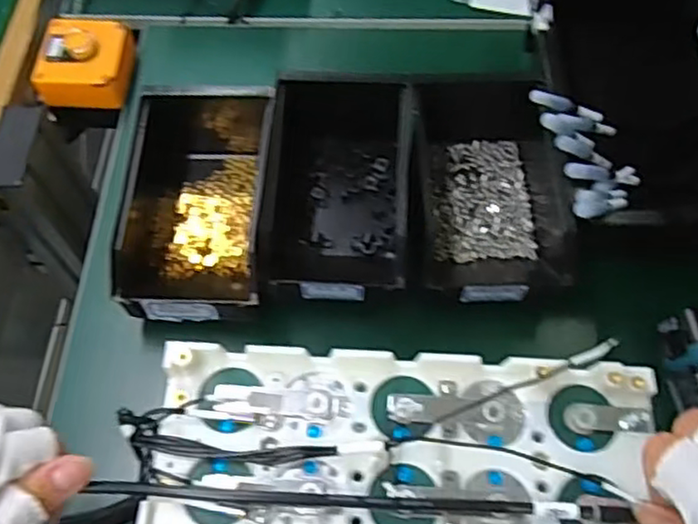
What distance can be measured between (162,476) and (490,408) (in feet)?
0.518

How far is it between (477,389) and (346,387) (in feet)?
0.209

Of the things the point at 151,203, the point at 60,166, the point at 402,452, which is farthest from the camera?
the point at 60,166

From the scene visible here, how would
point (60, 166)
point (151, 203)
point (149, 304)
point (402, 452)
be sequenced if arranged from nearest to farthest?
point (402, 452) < point (149, 304) < point (151, 203) < point (60, 166)

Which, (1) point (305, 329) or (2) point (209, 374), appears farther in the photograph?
(1) point (305, 329)

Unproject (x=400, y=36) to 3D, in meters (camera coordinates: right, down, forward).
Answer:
(0.048, -0.211, 0.623)

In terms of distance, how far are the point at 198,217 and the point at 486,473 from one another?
325 millimetres

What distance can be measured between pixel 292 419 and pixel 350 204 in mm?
257

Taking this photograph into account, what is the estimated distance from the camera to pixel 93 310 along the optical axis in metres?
0.503

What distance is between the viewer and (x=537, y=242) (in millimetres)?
524

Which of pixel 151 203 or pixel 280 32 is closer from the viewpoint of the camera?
pixel 151 203

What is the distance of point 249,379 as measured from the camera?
328mm

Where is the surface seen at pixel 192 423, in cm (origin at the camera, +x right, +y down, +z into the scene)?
(-7.6, 7.8, 31.9)

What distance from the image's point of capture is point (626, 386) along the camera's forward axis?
32.2cm

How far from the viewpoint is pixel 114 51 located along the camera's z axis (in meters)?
0.587

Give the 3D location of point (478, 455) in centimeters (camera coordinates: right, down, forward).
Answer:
(6.0, 9.0, 31.2)

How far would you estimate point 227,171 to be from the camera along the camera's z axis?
1.843 feet

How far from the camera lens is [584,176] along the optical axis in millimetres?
460

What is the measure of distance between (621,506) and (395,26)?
1.549 feet

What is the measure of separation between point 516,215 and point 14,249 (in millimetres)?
443

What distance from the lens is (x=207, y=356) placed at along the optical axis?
0.331 m

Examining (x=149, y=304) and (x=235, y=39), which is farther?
(x=235, y=39)

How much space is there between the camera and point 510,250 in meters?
0.519
